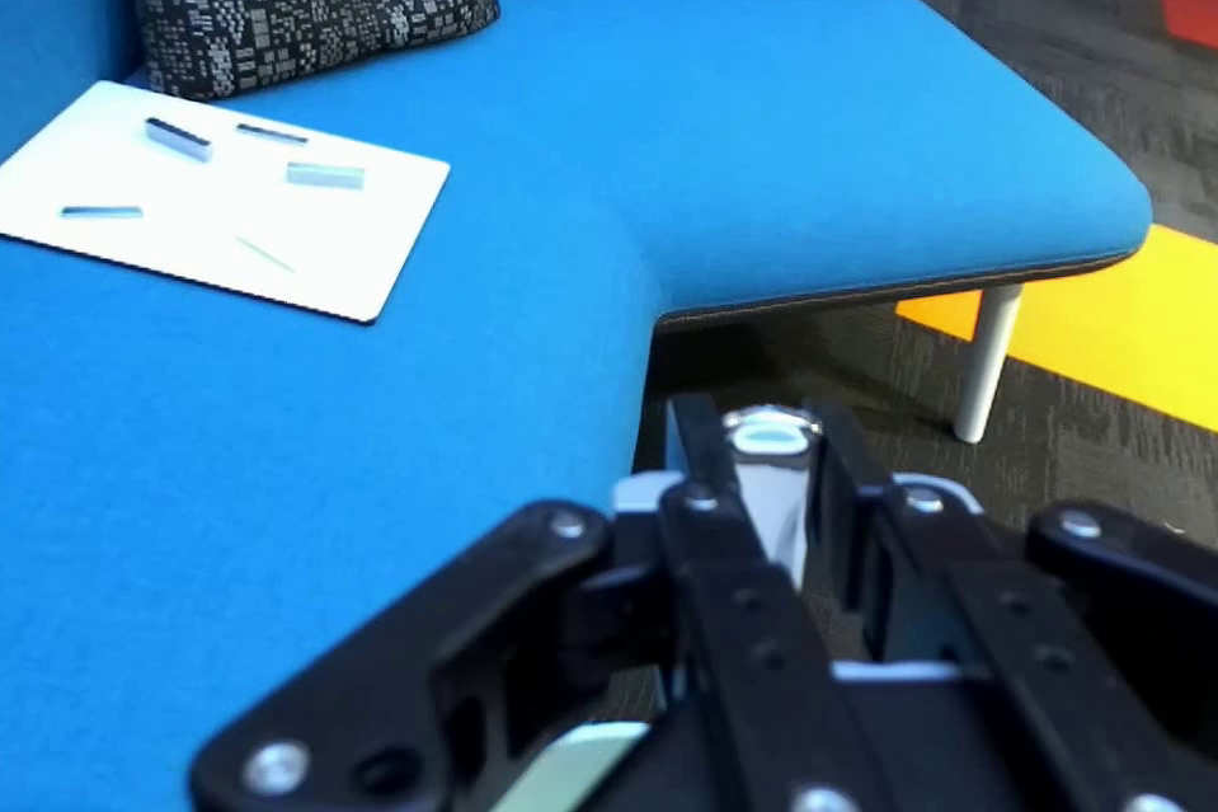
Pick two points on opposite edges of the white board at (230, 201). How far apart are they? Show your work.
True size ≈ 28.7 cm
Endpoints: (18, 150), (413, 245)
Apparent size = √((413 - 18)² + (245 - 150)²) = 406 px
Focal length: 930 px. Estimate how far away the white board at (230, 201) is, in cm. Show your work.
Depth = focal length · true size / apparent size = 930 · 28.7 / 406 = 65.7 cm
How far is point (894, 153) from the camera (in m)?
0.906
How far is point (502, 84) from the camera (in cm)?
86.4
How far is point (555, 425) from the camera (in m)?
0.612
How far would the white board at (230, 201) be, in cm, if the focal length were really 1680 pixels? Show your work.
Depth = focal length · true size / apparent size = 1680 · 28.7 / 406 = 118.8 cm
